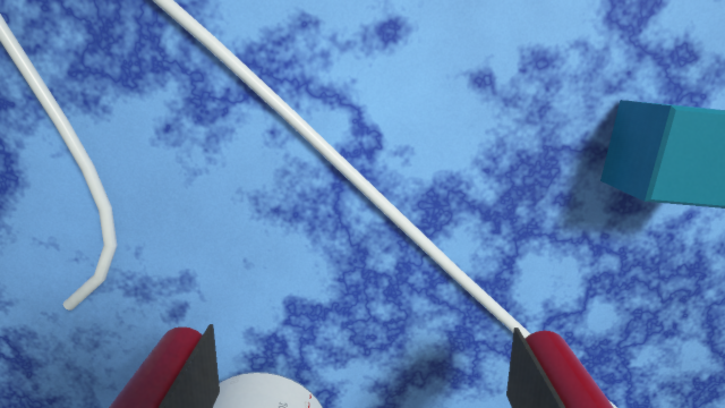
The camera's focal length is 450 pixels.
What is the true 3D distance from the cube at (x=667, y=154) to the surface at (x=175, y=143)?
15.2 centimeters
the depth at the cube at (x=667, y=154)?
12.8 centimeters
distance from camera to the surface at (x=131, y=280)?
16.8 centimeters
Which is the far one, the surface at (x=620, y=342) or the surface at (x=198, y=62)?
the surface at (x=620, y=342)
Are the camera and the surface at (x=696, y=347) separated by more than 40 centimeters? (Y/N)
N
Range to the surface at (x=175, y=143)?
15.4 centimeters
